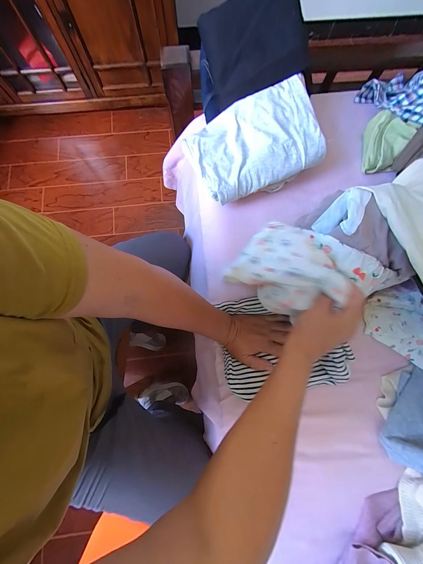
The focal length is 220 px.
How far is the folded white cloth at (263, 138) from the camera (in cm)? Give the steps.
Endpoints: (195, 171), (316, 116)
Physical size ≈ 26.7 cm
Size in pixels = √((316 − 195)² + (171 − 116)²) = 133 px
Depth = focal length × physical size ÷ size in pixels = 220 × 26.7 ÷ 133 = 44.2 cm
